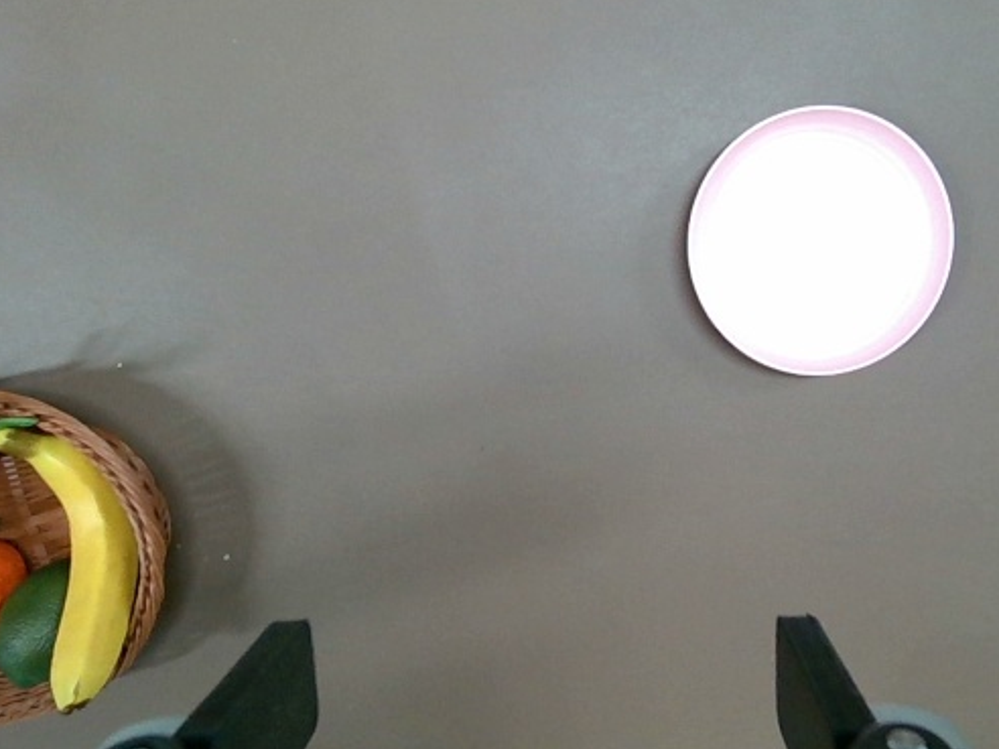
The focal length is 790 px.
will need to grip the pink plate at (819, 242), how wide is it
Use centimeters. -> 20.0 cm wide.
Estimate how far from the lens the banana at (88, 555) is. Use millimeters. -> Somewhere near 546 mm.
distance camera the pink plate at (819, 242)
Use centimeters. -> The camera is 59.5 cm from the pink plate at (819, 242).
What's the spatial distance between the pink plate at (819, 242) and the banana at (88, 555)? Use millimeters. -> I'd say 573 mm.
